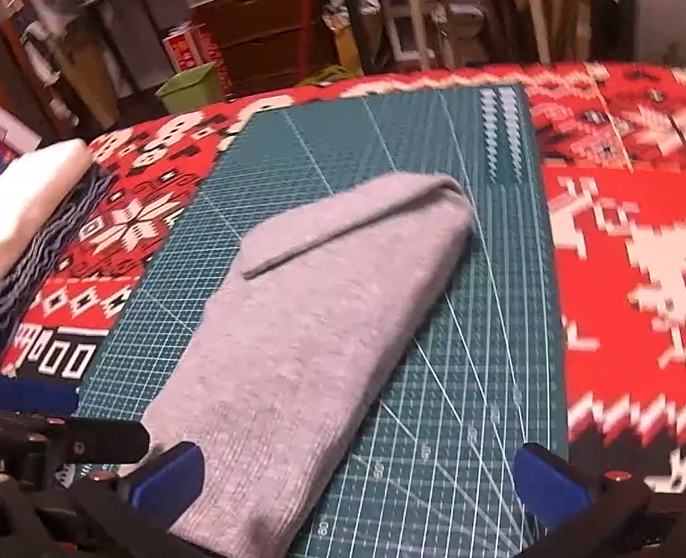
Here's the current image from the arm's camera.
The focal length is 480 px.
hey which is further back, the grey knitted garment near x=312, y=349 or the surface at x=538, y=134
The surface at x=538, y=134
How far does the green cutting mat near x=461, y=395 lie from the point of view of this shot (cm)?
About 22.1cm
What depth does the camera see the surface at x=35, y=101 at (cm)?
About 171.4cm
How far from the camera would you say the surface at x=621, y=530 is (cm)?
About 5.9cm
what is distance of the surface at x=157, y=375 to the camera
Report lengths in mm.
About 285mm
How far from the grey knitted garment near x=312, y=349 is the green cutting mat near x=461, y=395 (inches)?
About 2.9in
